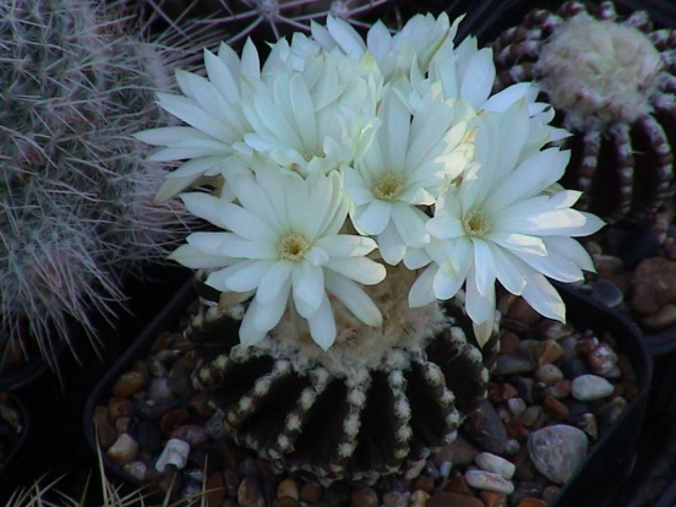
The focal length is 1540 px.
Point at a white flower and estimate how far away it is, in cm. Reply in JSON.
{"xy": [505, 227], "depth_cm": 28.0}
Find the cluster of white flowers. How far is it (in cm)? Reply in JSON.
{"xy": [369, 175], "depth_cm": 28.1}
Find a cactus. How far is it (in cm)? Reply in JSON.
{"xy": [344, 385], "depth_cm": 31.1}
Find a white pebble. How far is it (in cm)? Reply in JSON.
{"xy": [489, 481], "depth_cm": 35.2}
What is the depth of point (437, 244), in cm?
27.5
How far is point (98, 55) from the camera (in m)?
0.346
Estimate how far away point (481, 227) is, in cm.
28.1
